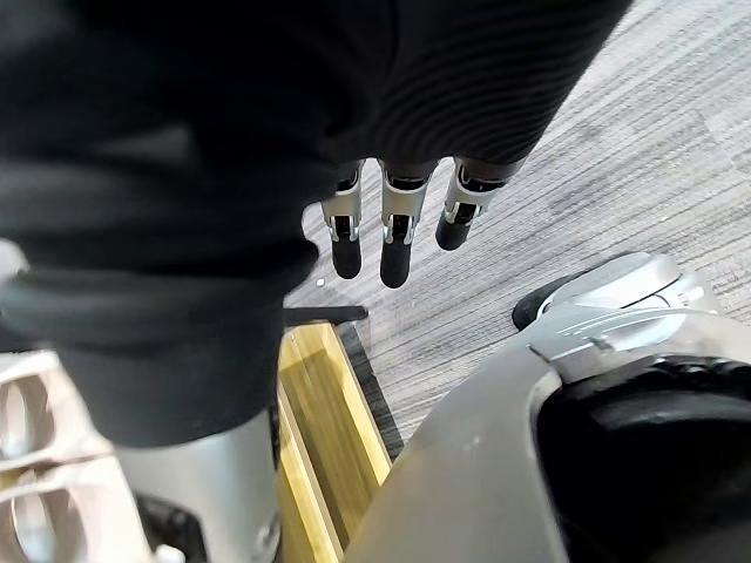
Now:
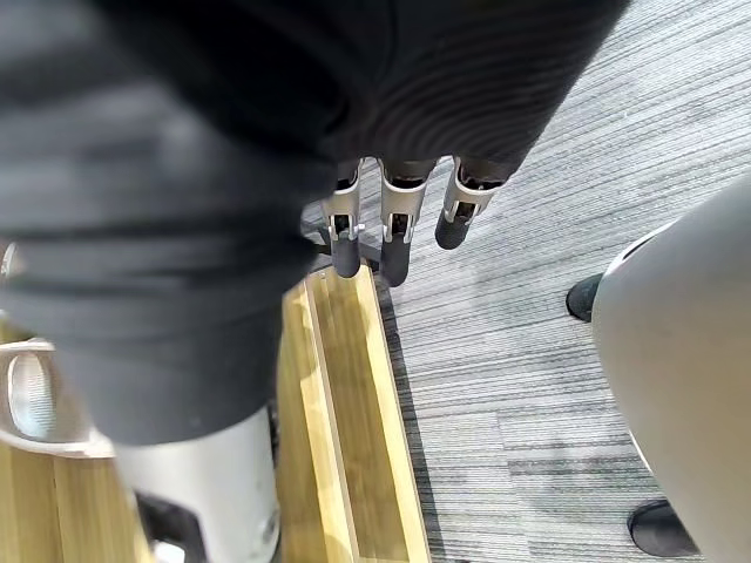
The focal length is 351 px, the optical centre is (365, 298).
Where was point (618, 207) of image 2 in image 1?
[538, 227]
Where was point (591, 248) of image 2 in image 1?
[524, 268]
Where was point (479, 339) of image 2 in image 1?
[447, 367]
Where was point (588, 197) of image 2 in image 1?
[510, 223]
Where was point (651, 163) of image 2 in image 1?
[557, 184]
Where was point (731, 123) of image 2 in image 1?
[619, 136]
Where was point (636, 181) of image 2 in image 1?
[548, 202]
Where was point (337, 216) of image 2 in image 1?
on the gripper
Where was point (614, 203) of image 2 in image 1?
[533, 225]
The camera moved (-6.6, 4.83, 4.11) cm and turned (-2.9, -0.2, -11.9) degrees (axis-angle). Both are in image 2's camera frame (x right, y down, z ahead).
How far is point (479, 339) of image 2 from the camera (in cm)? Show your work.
Match in image 1: (447, 367)
Lens distortion: small
Without the rotation = (447, 367) rotated by (2.9, 0.2, 11.9) degrees = (433, 364)
Disparity in x = 433 - 479 = -46 px
Pixels from centre = 433 - 365 = 68 px
Depth = (focal length * move right - pixels from centre * move ahead) / disparity = (351 * (-6.6) - 68 * 4.11) / (-46) = (-2316.6 - 279.48) / (-46) = -2596.08 / (-46) = 56.4 cm
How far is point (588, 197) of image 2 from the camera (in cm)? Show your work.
Match in image 1: (510, 223)
Lens distortion: small
Without the rotation = (510, 223) rotated by (2.9, 0.2, 11.9) degrees = (527, 236)
Disparity in x = 527 - 588 = -61 px
Pixels from centre = 527 - 365 = 162 px
Depth = (focal length * move right - pixels from centre * move ahead) / disparity = (351 * (-6.6) - 162 * 4.11) / (-61) = (-2316.6 - 665.82) / (-61) = -2982.42 / (-61) = 48.9 cm
